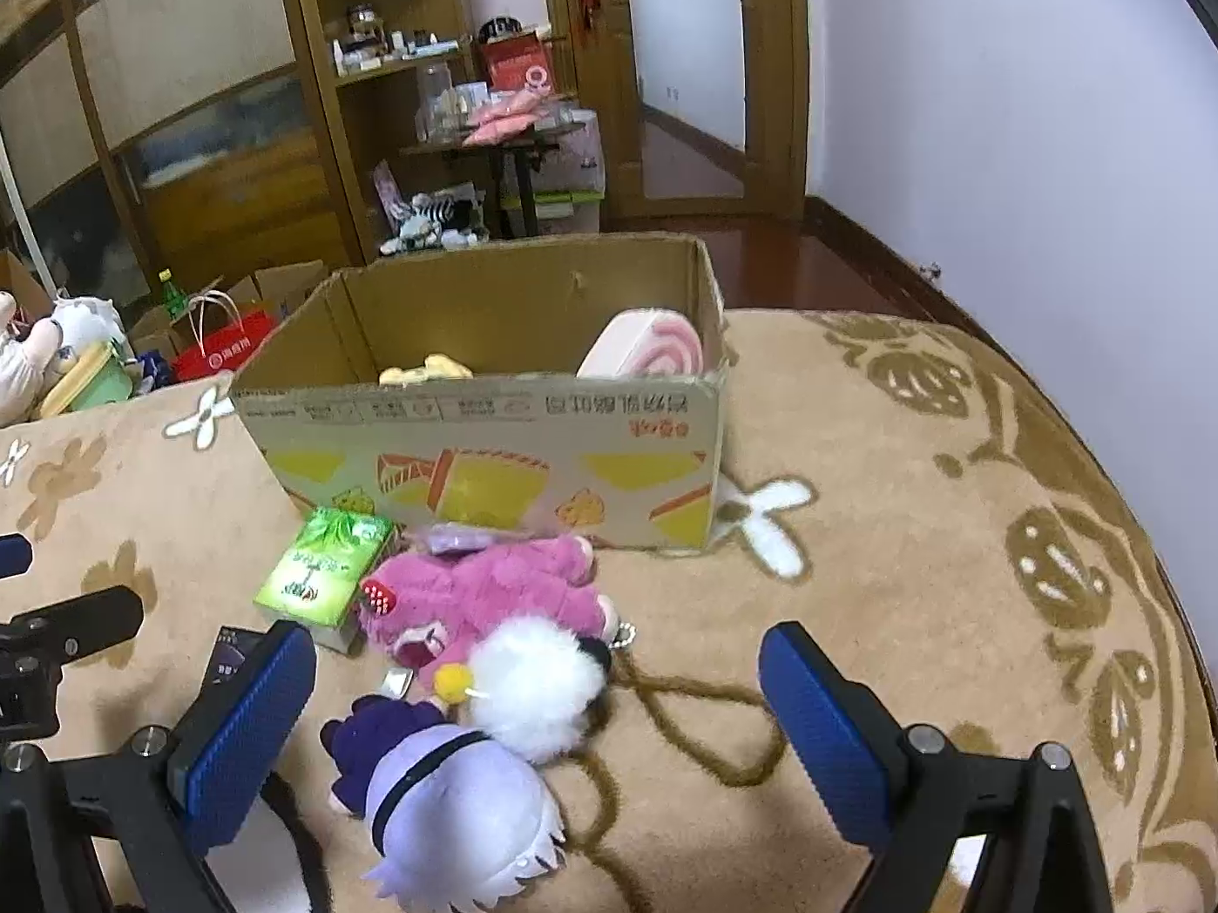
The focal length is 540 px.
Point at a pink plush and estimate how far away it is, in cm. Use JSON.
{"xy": [426, 611], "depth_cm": 22.4}
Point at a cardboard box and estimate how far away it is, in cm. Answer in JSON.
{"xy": [523, 446], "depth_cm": 23.2}
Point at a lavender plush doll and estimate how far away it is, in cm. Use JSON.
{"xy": [460, 815], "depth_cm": 15.0}
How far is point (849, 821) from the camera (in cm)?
6.1
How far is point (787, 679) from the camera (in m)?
0.092
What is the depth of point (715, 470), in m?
0.226
